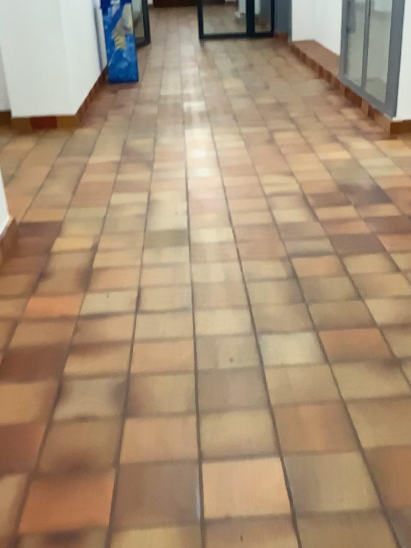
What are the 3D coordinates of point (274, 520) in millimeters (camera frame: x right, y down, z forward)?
(186, 668, 1850)

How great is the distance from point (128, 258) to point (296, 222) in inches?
40.0

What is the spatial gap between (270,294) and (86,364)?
3.07 ft

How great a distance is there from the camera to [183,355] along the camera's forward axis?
105 inches

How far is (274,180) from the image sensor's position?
4.69 meters

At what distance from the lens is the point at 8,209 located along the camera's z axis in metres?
4.40

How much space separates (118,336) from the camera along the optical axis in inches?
112

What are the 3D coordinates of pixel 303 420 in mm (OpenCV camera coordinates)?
(321, 481, 2258)

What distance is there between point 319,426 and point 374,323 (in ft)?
2.53

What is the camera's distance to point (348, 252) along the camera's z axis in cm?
356

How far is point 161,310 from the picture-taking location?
3.04m

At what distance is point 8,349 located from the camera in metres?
2.79

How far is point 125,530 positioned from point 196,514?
7.8 inches

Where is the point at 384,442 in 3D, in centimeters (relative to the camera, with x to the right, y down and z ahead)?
(56, 53, 213)

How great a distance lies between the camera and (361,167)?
4.89m

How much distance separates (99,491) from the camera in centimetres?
200
